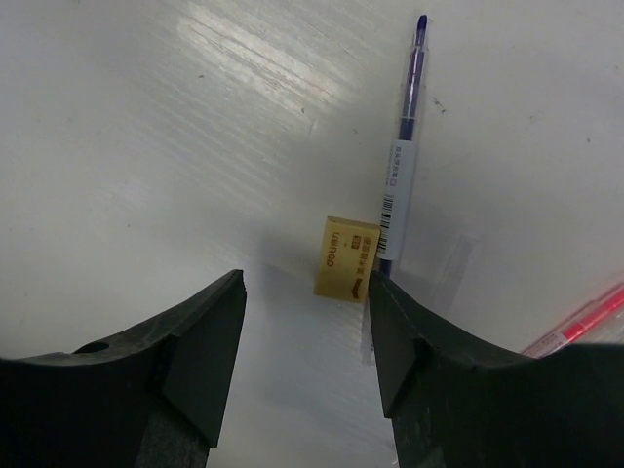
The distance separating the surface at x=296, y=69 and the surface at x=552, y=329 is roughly 6.2 inches.
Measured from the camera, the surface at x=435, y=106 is 5.9 inches away.
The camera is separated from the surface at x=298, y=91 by 5.9 inches.
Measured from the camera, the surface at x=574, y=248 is 6.3 inches away.
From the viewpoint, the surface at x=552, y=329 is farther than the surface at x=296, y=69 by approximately 0.9 inches.
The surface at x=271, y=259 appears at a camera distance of 6.6 inches.
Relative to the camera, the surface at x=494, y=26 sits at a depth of 5.6 inches.
